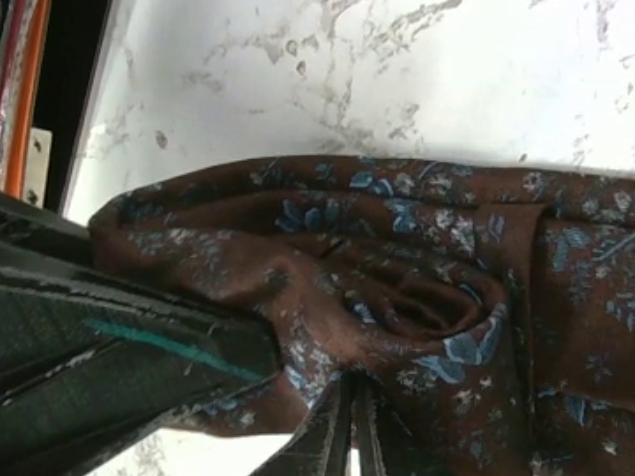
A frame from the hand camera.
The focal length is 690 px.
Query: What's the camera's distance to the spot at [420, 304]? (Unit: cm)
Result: I'd estimate 13.8 centimetres.
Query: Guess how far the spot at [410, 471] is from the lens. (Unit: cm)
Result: 9.1 centimetres from the camera.
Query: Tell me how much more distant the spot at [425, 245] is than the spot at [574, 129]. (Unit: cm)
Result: The spot at [425, 245] sits 2.0 centimetres further back.
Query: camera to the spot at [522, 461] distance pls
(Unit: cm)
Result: Somewhere near 13.6 centimetres.
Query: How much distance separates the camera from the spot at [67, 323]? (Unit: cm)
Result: Around 13.9 centimetres.
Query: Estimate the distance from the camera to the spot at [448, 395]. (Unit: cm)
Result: About 12.7 centimetres.
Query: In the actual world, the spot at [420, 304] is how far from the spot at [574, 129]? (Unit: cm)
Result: Around 4.4 centimetres, point to point.
